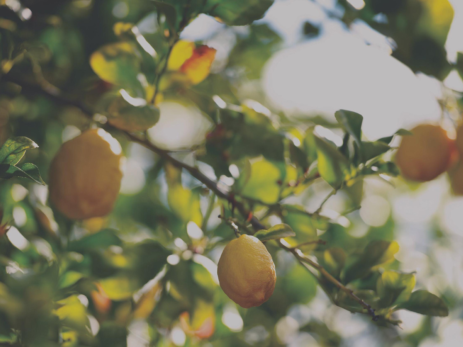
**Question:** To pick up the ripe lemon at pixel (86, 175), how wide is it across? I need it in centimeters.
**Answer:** 7.0cm.

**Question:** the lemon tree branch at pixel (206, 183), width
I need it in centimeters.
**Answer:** 0.9cm.

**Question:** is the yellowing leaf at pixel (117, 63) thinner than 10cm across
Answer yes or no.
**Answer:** Yes.

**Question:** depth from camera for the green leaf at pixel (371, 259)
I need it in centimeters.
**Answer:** 42.7cm.

